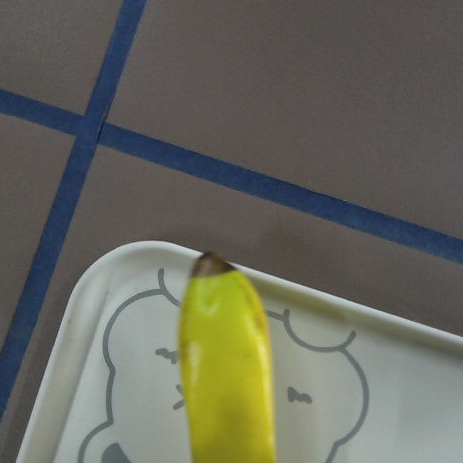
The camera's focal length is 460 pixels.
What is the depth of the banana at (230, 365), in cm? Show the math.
True size ≈ 3.1 cm
Endpoints: (182, 369), (271, 363)
Size in pixels = √((271 − 182)² + (369 − 363)²) = 89 px
Depth = focal length × true size / size in pixels = 460 × 3.1 / 89 = 16.0 cm
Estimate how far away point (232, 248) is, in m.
0.196
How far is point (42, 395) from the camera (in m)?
0.186
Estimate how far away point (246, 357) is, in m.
0.151
